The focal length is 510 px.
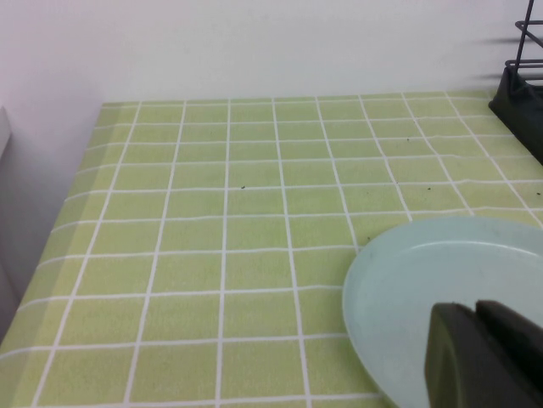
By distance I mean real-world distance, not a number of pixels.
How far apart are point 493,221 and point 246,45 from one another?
0.301m

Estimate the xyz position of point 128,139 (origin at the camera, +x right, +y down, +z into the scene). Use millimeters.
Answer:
(-137, -70, 505)

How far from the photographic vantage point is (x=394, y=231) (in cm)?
37.8

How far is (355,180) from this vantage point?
17.45 inches

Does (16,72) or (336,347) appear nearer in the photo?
(336,347)

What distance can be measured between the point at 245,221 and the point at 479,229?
177mm

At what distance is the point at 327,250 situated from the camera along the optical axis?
0.371 metres

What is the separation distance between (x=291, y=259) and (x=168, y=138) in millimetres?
212

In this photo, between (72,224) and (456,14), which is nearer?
(72,224)

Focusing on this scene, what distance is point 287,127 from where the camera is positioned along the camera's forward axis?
523 millimetres

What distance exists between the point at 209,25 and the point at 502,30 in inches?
11.98

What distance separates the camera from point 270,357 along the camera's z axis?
0.298 metres

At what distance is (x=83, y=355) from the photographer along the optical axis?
0.300m

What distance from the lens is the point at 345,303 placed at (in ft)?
1.057

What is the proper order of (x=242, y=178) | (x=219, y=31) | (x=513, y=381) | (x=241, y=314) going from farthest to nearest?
(x=219, y=31) > (x=242, y=178) > (x=241, y=314) > (x=513, y=381)

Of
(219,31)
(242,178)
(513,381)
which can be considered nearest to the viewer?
(513,381)

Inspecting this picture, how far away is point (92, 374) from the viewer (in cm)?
29.0

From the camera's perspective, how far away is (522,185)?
43.5 cm

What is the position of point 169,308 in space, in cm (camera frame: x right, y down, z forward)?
(-6.3, 6.2, 32.8)

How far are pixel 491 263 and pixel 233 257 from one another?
18.1cm

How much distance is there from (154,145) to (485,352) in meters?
0.442

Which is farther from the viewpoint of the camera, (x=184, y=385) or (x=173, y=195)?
(x=173, y=195)

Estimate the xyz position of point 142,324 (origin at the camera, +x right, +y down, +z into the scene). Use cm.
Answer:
(-7.7, 7.0, 31.8)
